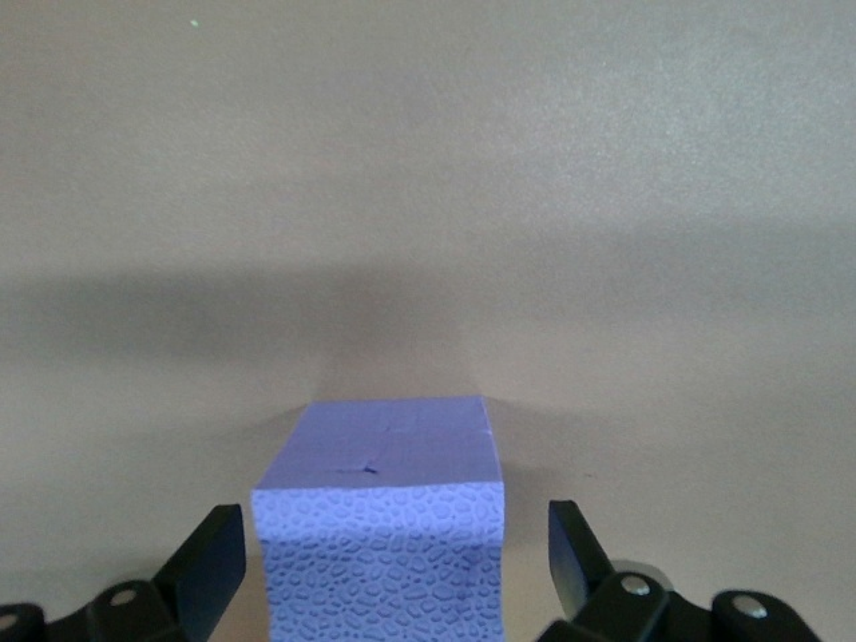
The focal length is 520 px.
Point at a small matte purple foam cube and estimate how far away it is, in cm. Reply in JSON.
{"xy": [379, 504], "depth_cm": 11.7}
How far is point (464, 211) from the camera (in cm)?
16.3
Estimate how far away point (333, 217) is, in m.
0.163
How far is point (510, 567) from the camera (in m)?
0.189
